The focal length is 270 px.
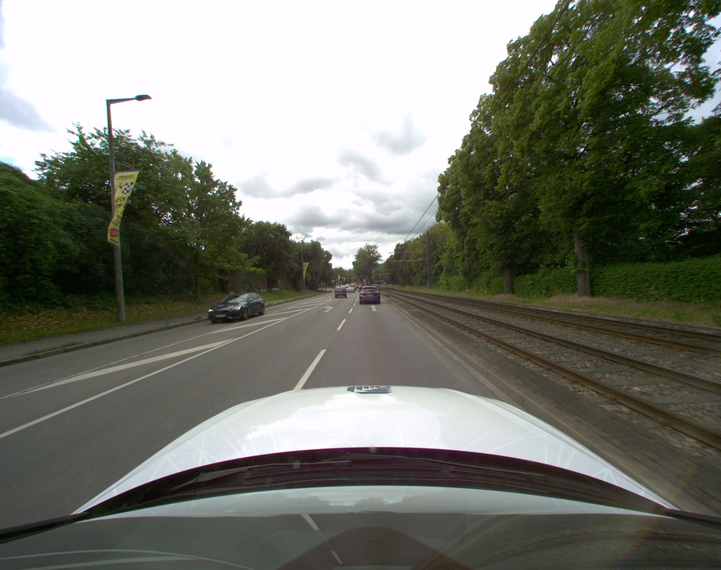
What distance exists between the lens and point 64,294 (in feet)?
40.7

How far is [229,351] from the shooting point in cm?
672

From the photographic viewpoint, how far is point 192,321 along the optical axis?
47.4 ft

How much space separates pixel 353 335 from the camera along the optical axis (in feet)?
27.6

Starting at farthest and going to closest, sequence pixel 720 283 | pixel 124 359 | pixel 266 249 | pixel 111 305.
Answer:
pixel 266 249 > pixel 111 305 > pixel 720 283 > pixel 124 359

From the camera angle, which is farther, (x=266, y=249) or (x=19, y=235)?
(x=266, y=249)

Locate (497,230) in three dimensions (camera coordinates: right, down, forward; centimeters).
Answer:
(1042, -416, 2137)

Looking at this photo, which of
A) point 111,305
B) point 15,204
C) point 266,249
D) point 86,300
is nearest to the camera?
point 15,204

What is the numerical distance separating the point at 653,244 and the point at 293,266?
4326 cm

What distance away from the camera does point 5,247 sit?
32.8 feet

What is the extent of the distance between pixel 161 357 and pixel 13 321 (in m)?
9.08

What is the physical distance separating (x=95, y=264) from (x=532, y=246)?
26254 mm

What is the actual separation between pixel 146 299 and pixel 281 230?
3007cm

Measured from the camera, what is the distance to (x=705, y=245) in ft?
37.3

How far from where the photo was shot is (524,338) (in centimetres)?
798

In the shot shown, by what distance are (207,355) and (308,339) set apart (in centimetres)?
257

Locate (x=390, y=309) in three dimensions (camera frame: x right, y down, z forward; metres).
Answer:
(1.55, 1.61, 16.69)

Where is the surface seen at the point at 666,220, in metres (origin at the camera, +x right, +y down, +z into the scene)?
(12.67, -2.60, 11.36)

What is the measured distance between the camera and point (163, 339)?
31.5 feet

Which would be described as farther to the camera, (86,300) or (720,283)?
(86,300)

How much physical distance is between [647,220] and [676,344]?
884 centimetres

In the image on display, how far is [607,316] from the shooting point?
10.5 meters

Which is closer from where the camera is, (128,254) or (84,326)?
(84,326)
